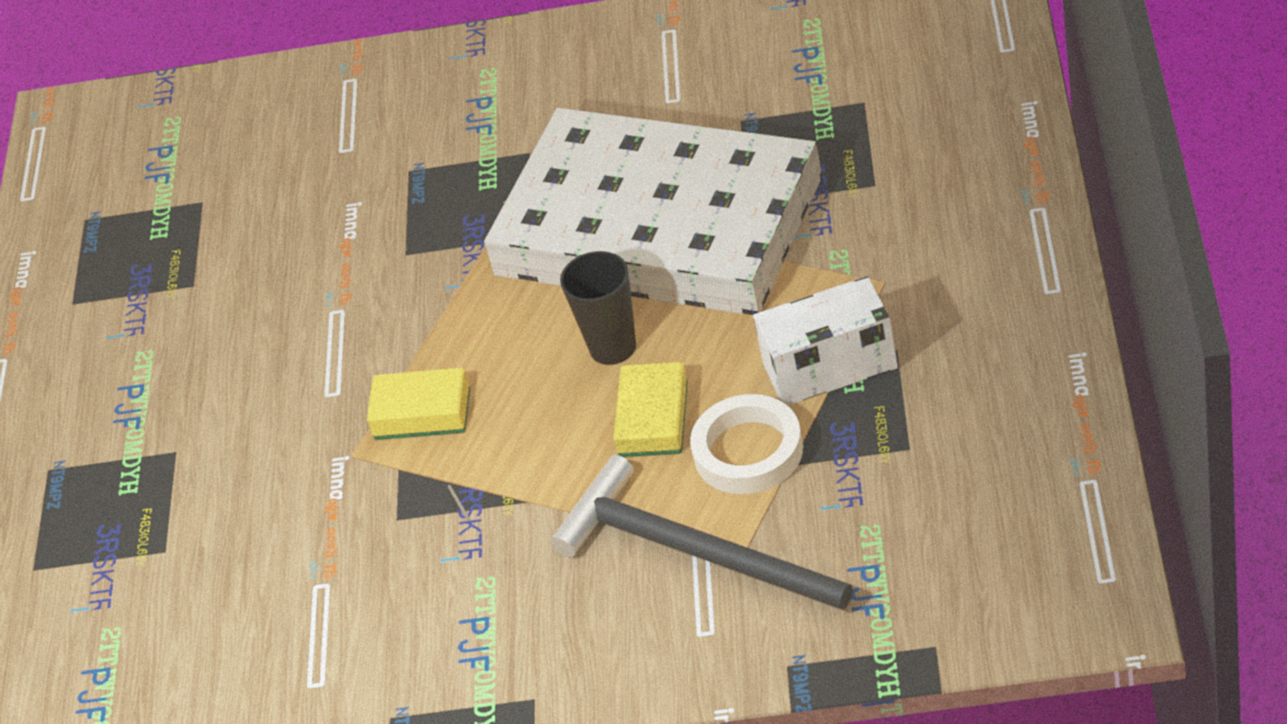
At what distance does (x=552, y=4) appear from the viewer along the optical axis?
453.0 centimetres

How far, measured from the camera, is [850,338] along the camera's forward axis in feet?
8.909

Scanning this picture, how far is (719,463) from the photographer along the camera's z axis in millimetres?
2688

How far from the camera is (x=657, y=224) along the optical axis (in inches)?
113.50

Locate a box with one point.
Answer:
(658, 208)

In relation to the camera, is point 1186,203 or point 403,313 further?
point 403,313

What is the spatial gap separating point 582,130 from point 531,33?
25.3cm

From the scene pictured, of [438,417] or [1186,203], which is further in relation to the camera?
[438,417]

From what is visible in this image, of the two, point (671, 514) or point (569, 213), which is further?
point (569, 213)

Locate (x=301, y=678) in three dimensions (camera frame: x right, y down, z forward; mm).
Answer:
(-319, 296, 2632)

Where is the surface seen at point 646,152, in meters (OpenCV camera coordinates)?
(0.003, -0.219, 2.959)

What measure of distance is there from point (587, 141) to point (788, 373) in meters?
0.410

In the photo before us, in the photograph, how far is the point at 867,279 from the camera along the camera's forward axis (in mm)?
2749

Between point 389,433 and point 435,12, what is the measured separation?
1.873m

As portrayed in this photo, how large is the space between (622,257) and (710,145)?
17.6 cm

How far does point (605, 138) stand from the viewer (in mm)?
2985

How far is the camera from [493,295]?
2.930 meters

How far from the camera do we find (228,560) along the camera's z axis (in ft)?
9.010
